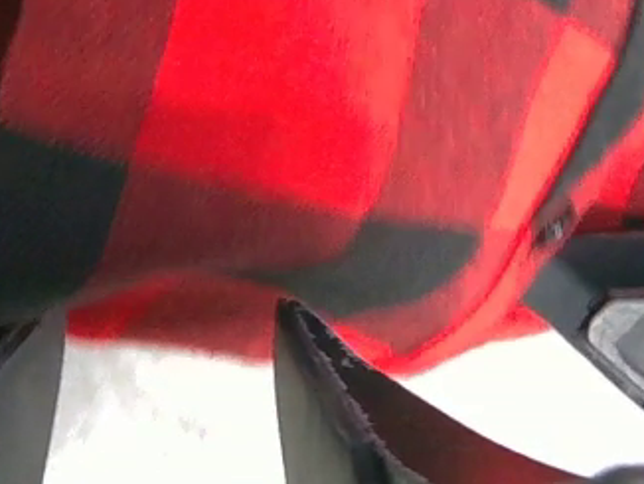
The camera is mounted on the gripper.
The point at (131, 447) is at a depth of 0.19 meters.
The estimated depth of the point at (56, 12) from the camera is 0.09 meters.
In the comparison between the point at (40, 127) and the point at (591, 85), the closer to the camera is the point at (40, 127).
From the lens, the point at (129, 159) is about 0.10 meters away.
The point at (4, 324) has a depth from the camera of 0.12 meters.
